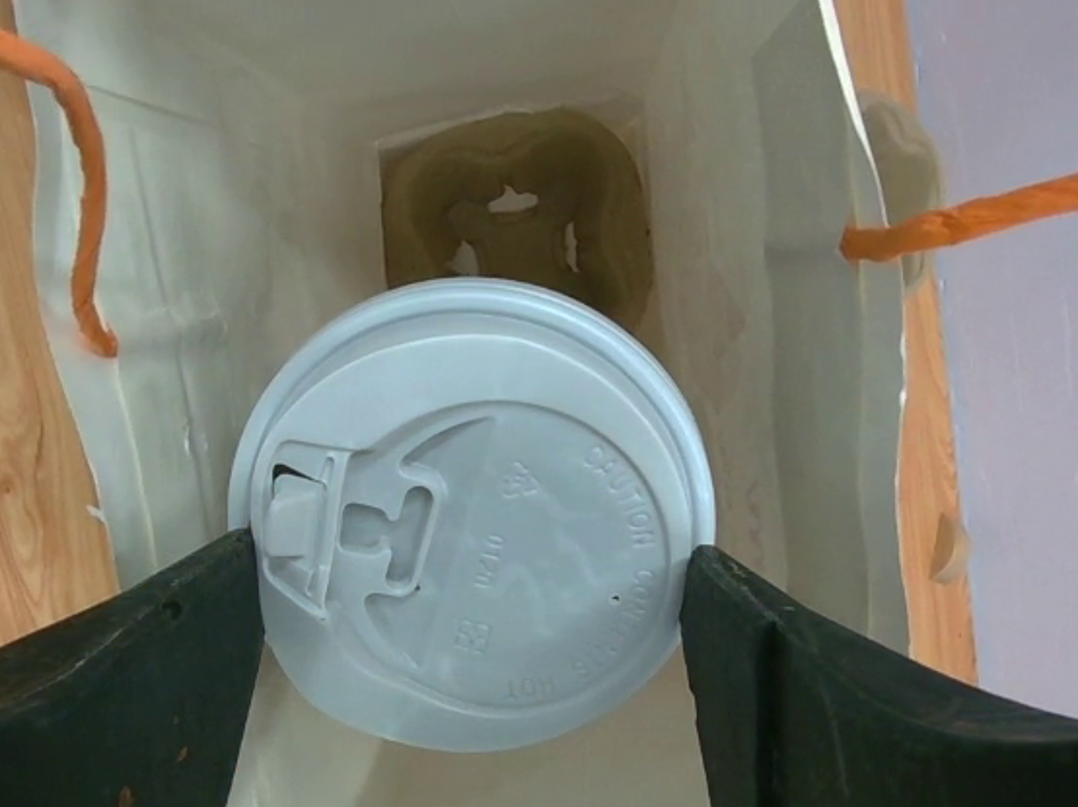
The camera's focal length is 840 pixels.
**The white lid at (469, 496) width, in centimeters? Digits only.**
7.7

